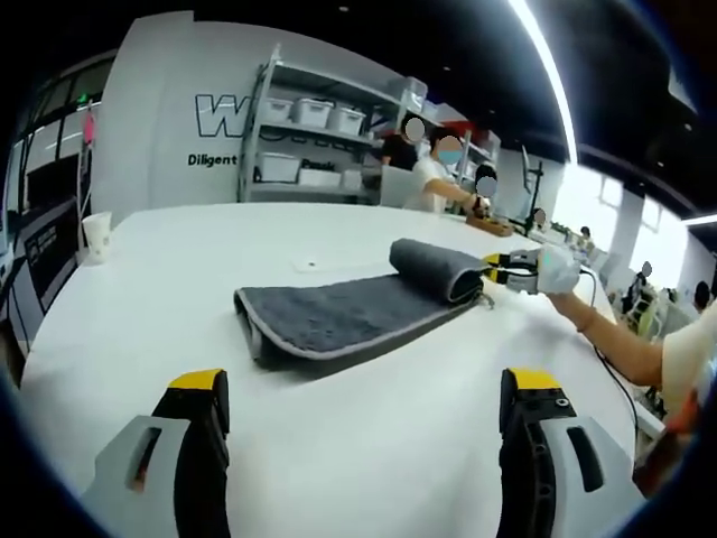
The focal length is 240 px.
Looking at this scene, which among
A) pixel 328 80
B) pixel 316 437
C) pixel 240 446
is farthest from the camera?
pixel 328 80

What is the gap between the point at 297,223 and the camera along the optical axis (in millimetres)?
645

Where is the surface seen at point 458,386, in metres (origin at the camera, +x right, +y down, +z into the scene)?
(0.095, 0.117, 0.203)

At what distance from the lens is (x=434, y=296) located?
13.43 inches

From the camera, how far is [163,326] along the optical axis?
7.31 inches

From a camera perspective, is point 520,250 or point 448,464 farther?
point 520,250

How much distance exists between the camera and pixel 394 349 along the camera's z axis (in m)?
0.245

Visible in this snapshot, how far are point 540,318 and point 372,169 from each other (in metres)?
2.700

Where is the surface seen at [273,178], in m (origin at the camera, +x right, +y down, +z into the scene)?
(-0.845, -0.850, 2.026)

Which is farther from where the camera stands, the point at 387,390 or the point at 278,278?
the point at 278,278

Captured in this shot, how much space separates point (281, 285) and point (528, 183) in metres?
2.111

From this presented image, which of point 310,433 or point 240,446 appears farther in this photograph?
point 310,433

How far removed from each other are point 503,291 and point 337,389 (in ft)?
1.393

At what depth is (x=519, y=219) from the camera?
1810mm

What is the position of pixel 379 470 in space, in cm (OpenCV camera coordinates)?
(1.1, 13.7, 11.9)

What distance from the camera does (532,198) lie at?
1.725 metres

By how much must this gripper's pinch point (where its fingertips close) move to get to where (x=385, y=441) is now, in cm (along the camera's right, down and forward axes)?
(1.9, 7.7, 1.8)

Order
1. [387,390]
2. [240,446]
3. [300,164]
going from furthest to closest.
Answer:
[300,164], [387,390], [240,446]

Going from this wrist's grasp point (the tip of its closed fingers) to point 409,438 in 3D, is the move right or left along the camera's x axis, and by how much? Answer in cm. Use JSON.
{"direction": "right", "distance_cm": 3.8}

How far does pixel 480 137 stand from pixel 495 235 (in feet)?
13.225

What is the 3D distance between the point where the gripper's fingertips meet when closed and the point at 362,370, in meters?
0.097

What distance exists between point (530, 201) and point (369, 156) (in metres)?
2.026

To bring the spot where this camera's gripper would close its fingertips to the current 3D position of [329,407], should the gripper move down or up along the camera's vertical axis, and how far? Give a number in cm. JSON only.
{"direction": "down", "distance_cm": 6.0}

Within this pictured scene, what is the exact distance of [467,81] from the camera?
238.4 centimetres

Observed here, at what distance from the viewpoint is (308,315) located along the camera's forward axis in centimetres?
23.5

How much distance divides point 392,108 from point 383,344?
2929 mm

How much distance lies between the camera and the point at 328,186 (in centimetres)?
238.1
